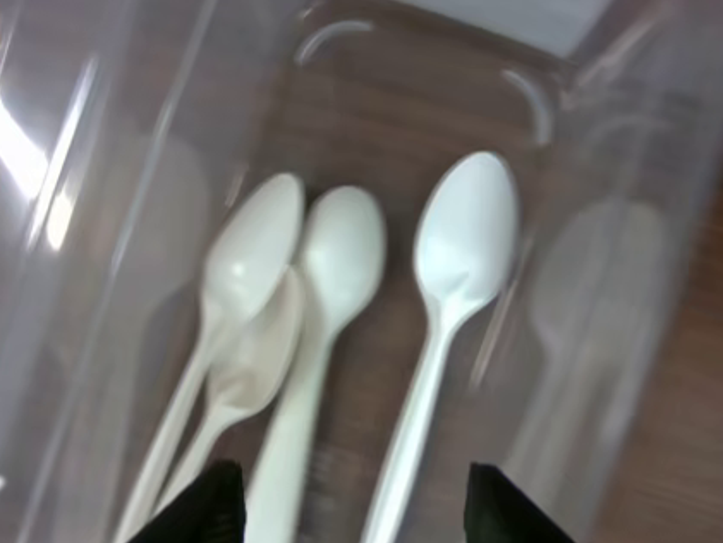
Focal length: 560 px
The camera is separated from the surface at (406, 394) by 21.5 centimeters.
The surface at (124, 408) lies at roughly 21.9 centimeters from the camera.
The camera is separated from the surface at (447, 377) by 21.5 centimeters.
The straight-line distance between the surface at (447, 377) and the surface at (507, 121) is 10.1 centimeters.
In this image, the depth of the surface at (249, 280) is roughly 20.8 centimeters.
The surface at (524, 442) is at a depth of 21.3 centimeters.
